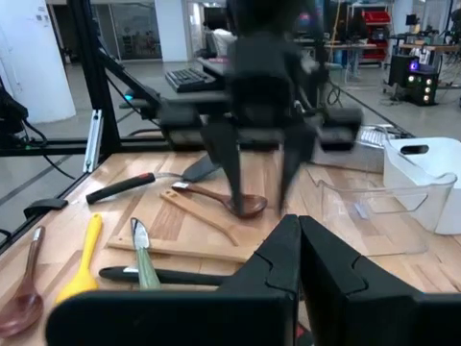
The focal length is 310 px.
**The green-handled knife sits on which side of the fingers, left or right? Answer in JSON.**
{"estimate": "left"}

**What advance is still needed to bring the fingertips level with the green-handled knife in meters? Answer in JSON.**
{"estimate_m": 0.176}

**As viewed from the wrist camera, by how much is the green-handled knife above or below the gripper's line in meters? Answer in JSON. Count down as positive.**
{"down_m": 0.165}

